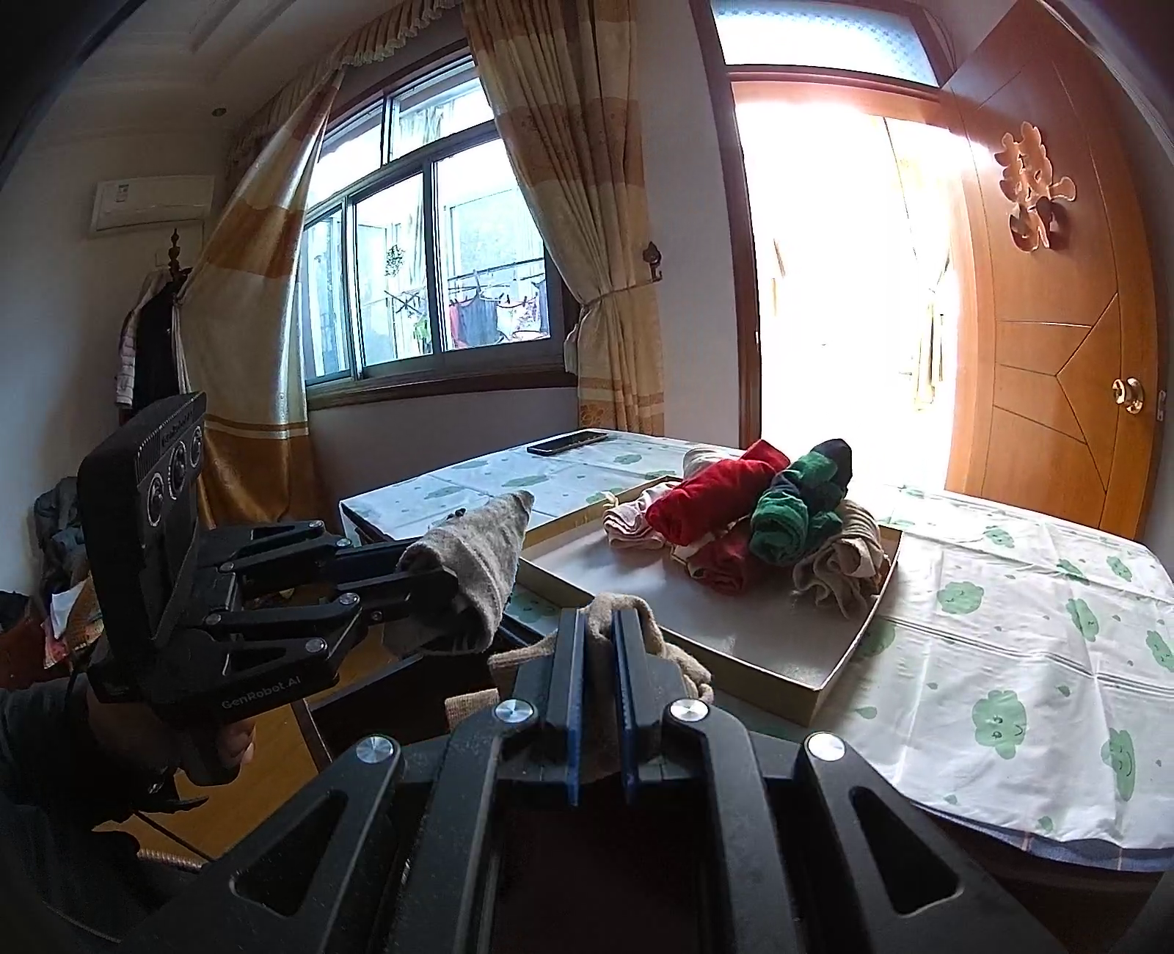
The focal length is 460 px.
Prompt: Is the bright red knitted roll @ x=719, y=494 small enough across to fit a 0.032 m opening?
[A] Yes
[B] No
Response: B

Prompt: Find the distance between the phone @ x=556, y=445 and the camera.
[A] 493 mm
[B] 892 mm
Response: B

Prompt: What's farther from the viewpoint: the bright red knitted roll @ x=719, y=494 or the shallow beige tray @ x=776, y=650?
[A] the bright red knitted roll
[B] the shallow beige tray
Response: A

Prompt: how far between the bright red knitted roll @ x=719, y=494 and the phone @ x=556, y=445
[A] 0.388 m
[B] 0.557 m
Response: B

